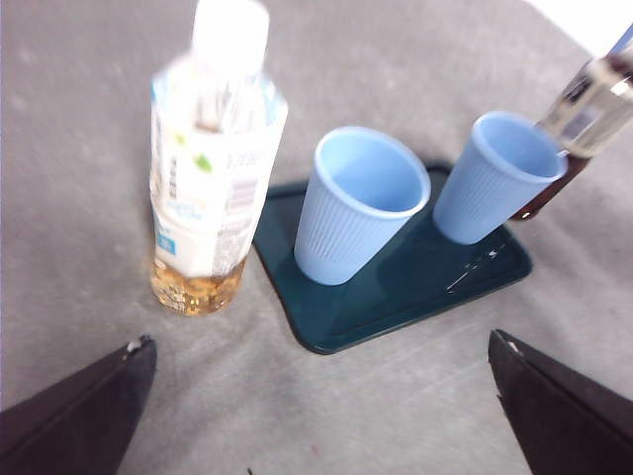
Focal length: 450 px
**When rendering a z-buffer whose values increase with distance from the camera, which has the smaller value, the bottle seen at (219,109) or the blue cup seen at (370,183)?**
The bottle.

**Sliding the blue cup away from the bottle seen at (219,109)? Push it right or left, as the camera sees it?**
Right.

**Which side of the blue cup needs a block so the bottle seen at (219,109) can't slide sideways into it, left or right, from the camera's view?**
Left.

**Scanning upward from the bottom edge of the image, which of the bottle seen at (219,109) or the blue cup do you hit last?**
The bottle.

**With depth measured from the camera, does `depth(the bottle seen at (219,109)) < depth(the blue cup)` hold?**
Yes.

